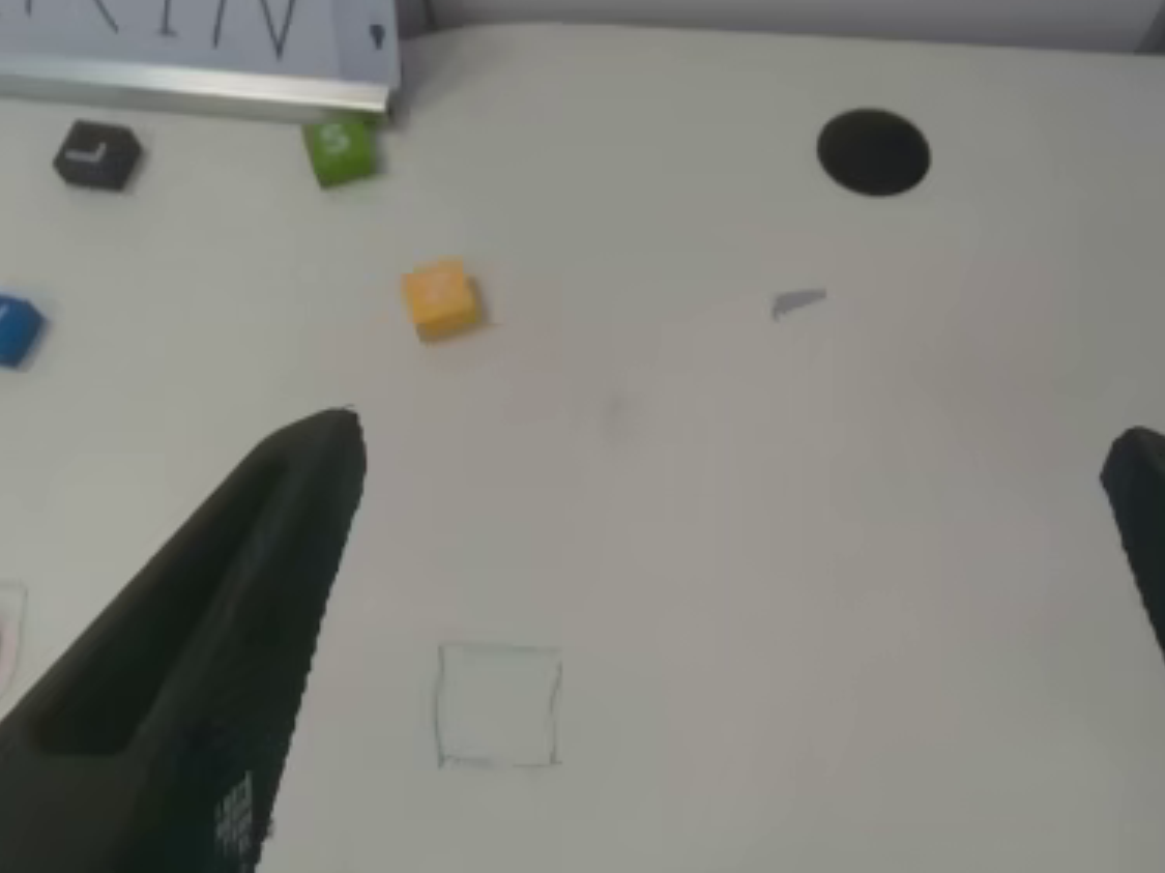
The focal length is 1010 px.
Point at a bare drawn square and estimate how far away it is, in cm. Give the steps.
Position in the image: (498, 706)
Edges: (433, 705), (557, 705)
Span in the image = 557 − 433 = 124 px
Actual span ≈ 5.0 cm
Depth = focal length × actual span / span in the image = 1010 × 5.0 / 124 = 40.7 cm
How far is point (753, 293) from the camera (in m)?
0.486
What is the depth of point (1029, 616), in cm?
42.4
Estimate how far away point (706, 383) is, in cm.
46.5
